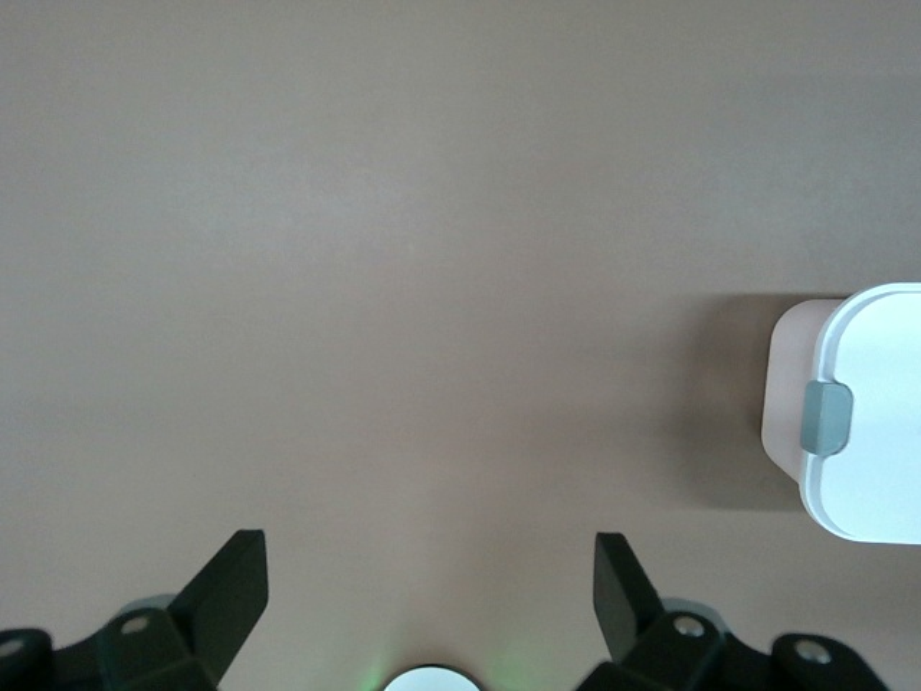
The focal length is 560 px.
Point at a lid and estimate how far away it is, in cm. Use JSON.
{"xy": [861, 411], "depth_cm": 48.3}
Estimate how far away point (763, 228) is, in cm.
61.6
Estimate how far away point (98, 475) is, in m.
0.68
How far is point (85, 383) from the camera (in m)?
0.66
